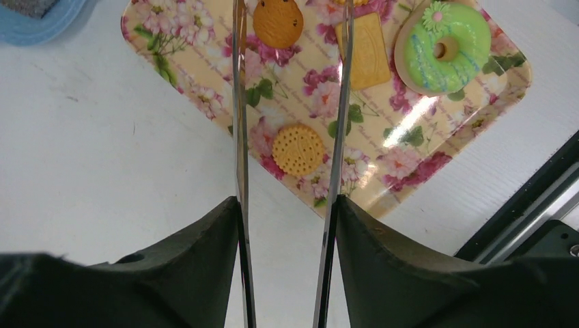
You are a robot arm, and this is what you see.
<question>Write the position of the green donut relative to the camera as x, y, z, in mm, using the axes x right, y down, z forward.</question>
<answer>(114, -68, 220)</answer>
